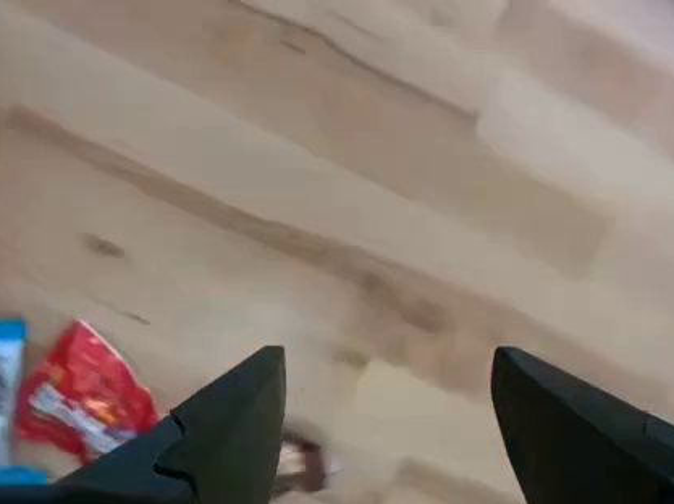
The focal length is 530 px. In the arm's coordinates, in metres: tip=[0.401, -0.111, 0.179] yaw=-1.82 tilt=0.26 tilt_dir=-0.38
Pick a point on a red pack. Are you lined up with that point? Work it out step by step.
Red pack: pixel (86, 411)
Going straight down, the gripper lands at: (362, 287)
Offset right in the image ≈ -0.141 m
Offset up in the image ≈ -0.060 m
Image right, in the arm's axes = (cos(yaw), sin(yaw)) = (cos(-1.82), sin(-1.82)) = (-0.247, -0.969)
Image up, in the arm's axes = (-sin(yaw), cos(yaw)) = (0.969, -0.247)
Move = offset right · image right + offset up · image up = -0.141 · (-0.247, -0.969) + (-0.060) · (0.969, -0.247) = (-0.023, 0.151) m
New position = tip + move = (0.401, -0.111) + (-0.023, 0.151) = (0.378, 0.040) m
Distance to move = √((-0.023)² + 0.151²) = 0.153 m
Lined up (within 0.02 m)? 0.153 ≥ 0.02, so no
